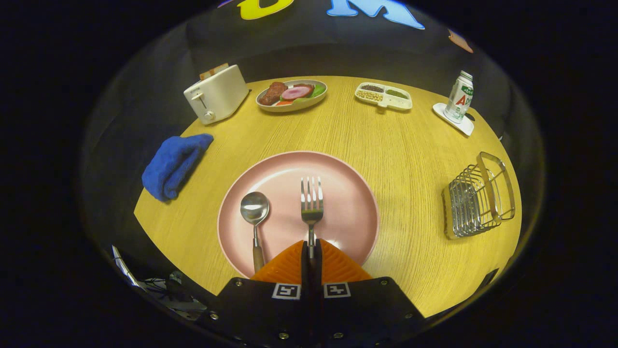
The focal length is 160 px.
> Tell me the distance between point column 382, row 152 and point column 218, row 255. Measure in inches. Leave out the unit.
16.4
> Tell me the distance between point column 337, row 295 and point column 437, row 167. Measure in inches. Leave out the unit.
15.1
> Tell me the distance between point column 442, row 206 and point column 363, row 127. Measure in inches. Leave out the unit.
11.4
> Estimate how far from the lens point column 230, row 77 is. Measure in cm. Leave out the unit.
39.3
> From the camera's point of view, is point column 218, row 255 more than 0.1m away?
Yes
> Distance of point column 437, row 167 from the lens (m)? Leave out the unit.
0.294
